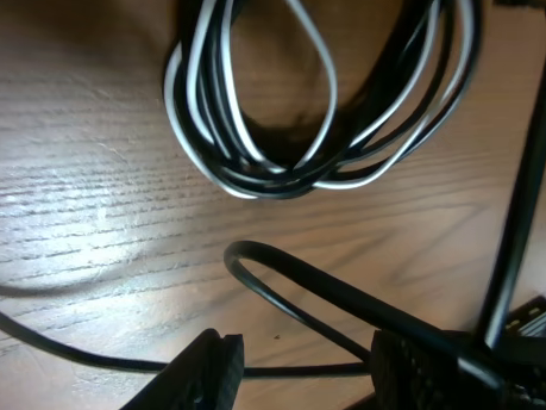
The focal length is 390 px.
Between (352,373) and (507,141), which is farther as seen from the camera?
(352,373)

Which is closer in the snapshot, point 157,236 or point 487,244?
point 157,236

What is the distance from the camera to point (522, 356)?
0.072 metres

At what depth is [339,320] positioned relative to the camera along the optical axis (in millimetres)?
267

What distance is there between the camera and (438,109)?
20.4 centimetres

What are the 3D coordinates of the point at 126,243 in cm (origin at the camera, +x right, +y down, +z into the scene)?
(-5.8, 1.5, 15.8)

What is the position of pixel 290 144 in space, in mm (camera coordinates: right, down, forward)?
(8, -27, 174)

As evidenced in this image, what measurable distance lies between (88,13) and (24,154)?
4.7 cm

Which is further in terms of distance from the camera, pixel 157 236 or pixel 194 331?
pixel 194 331

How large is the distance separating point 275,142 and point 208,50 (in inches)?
2.03

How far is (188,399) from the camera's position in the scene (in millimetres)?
69

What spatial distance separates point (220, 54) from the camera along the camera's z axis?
0.128 m

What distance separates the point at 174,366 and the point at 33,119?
9.2 centimetres

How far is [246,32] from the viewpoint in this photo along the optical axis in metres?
0.140

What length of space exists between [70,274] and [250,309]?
0.310 feet

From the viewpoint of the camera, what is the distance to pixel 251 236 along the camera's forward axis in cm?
18.8

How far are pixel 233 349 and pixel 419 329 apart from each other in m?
0.044

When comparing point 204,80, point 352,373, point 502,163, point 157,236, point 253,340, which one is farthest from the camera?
point 352,373

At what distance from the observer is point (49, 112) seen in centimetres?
12.3

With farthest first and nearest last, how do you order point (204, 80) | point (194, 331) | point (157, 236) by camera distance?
point (194, 331)
point (157, 236)
point (204, 80)

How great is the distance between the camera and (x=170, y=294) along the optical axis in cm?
18.2

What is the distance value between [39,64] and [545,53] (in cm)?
27.9

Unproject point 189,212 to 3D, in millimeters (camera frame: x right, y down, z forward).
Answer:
(-34, 3, 165)
